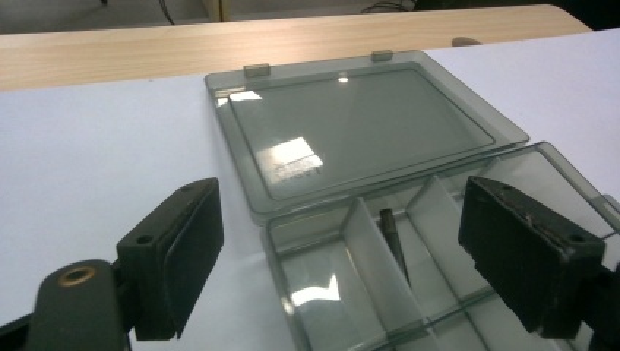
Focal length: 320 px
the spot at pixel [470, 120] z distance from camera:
26.6 cm.
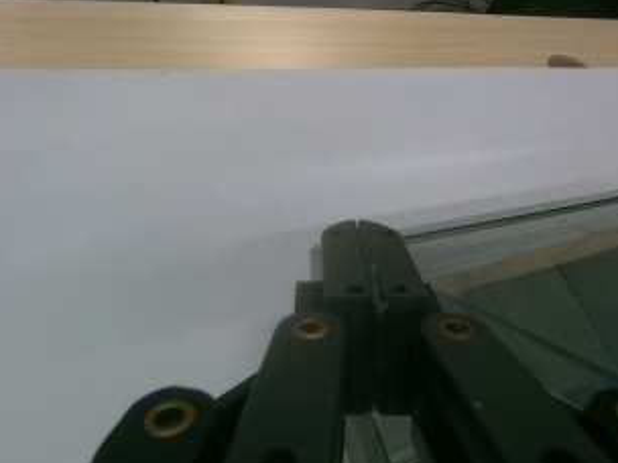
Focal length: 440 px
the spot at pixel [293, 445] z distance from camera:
5.0 cm.
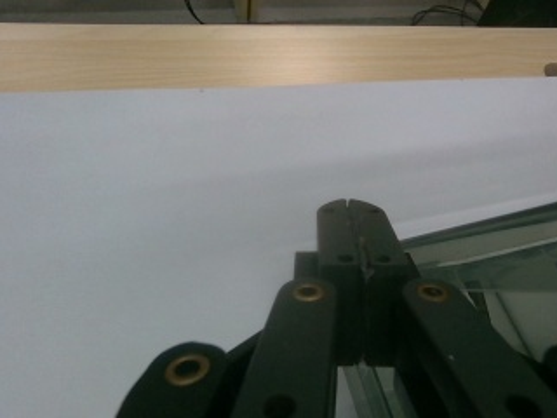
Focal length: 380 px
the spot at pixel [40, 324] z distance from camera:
16.5 cm.
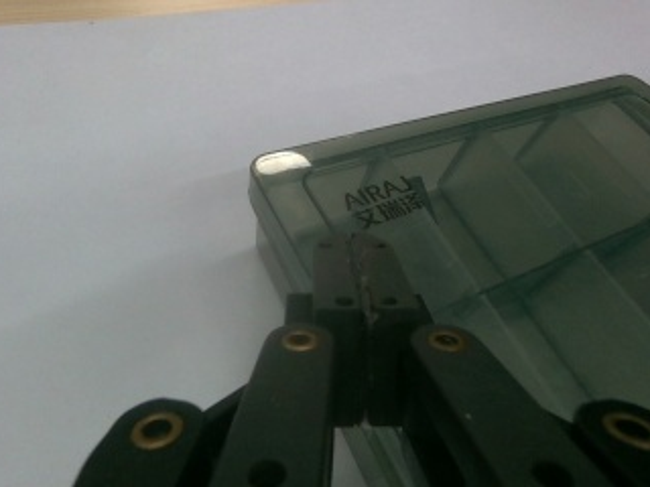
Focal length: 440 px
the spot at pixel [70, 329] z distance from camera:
14.9 cm.
